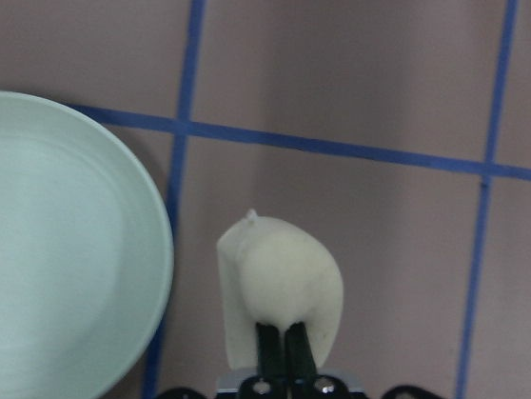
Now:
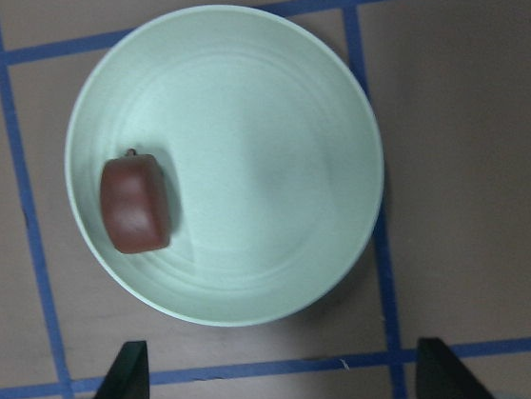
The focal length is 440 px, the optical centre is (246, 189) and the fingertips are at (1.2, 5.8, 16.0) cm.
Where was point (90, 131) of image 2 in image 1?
out of view
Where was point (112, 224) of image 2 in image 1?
out of view
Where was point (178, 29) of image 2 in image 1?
out of view
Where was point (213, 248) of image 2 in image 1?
out of view
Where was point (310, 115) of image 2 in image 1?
[115, 223]
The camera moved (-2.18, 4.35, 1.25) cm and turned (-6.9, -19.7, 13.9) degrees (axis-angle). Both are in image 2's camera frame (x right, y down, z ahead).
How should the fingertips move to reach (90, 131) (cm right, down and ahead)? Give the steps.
Same point in image 1: out of view, so can't triangulate
Depth ≈ 28.6 cm
Right of the camera = (x - centre x) · depth / focal length = (90 - 246) · 28.6 / 440 = -10.1 cm
Down from the camera = (y - centre y) · depth / focal length = (131 - 189) · 28.6 / 440 = -3.8 cm
From the fingertips = (right, down, depth) - fingertips = (-10.1, -3.8, 28.6) - (1.2, 5.8, 16.0) = (-11.3, -9.6, 12.6) cm
Would the fingertips close on that exact spot? no
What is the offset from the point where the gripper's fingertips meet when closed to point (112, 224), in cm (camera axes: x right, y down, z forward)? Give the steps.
Same point in image 1: out of view, so can't triangulate
Depth ≈ 27.0 cm
Right of the camera = (x - centre x) · depth / focal length = (112 - 246) · 27.0 / 440 = -8.2 cm
Down from the camera = (y - centre y) · depth / focal length = (224 - 189) · 27.0 / 440 = 2.1 cm
From the fingertips = (right, down, depth) - fingertips = (-8.2, 2.1, 27.0) - (1.2, 5.8, 16.0) = (-9.4, -3.7, 11.0) cm
Would the fingertips close on that exact spot? no
